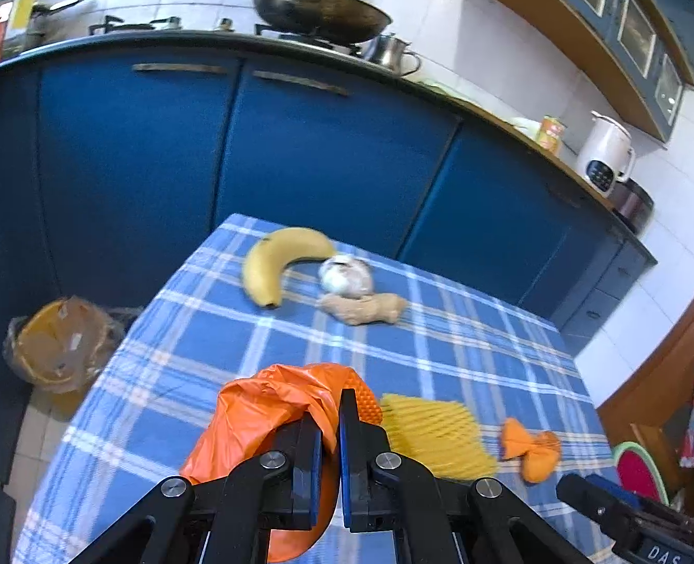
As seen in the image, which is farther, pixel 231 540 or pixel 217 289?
pixel 217 289

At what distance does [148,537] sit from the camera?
0.043m

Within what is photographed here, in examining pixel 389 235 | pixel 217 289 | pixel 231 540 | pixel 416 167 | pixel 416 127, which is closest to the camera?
pixel 231 540

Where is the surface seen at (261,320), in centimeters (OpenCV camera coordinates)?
(-7.4, 3.3, 27.1)

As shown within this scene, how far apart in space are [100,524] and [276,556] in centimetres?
12.0

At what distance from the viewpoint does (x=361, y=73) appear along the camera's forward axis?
433 millimetres

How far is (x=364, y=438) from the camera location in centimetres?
8.7

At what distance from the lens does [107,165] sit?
0.408 metres

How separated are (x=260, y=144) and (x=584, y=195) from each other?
79.5 centimetres

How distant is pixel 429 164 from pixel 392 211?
0.117 m

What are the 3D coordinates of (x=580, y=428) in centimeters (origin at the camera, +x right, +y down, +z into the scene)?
(29.3, 17.0, 28.7)

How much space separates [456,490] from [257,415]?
2.59 inches

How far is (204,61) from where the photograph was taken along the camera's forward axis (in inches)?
14.28

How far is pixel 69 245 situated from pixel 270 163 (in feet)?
1.461

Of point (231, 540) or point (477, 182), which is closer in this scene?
point (231, 540)

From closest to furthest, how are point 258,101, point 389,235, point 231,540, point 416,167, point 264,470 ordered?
point 231,540 → point 264,470 → point 258,101 → point 416,167 → point 389,235

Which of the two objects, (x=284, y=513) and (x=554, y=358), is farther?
(x=554, y=358)

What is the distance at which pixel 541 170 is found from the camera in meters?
0.596

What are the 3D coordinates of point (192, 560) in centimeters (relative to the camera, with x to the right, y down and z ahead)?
(-3.5, 6.2, 4.5)

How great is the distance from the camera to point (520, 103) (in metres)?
0.971

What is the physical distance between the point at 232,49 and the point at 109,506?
21.35 inches

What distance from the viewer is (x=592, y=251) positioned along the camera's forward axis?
806mm

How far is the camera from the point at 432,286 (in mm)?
414
